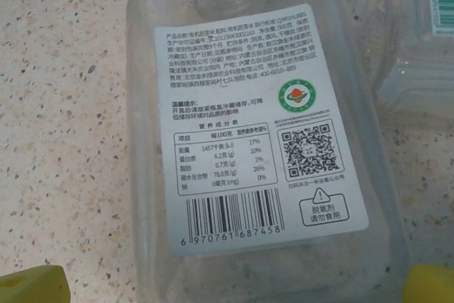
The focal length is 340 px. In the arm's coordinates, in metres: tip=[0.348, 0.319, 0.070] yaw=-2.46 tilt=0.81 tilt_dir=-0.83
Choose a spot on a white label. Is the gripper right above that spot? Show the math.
White label: pixel (260, 174)
Where the gripper would land: (236, 282)
Offset right in the image ≈ 0.008 m
Offset up in the image ≈ 0.032 m
Image right, in the arm's axes = (cos(yaw), sin(yaw)) = (cos(-2.46), sin(-2.46)) = (-0.777, -0.630)
Image up, in the arm's axes = (-sin(yaw), cos(yaw)) = (0.630, -0.777)
Move = offset right × image right + offset up × image up = 0.008 × (-0.777, -0.630) + 0.032 × (0.630, -0.777) = (0.014, -0.030) m
Goal = tip + move = (0.348, 0.319) + (0.014, -0.030) = (0.362, 0.289) m
Length of the move = √(0.014² + (-0.030)²) = 0.033 m
Lined up (within 0.02 m)? 0.033 ≥ 0.02, so no
